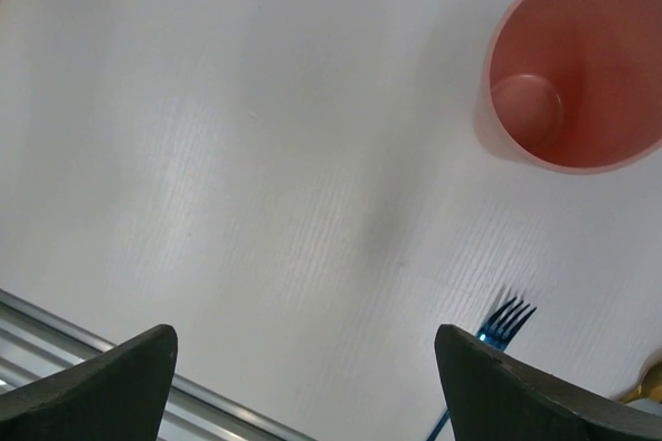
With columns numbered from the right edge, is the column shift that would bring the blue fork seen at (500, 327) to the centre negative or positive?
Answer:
Positive.
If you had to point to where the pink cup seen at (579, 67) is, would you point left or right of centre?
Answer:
Right.
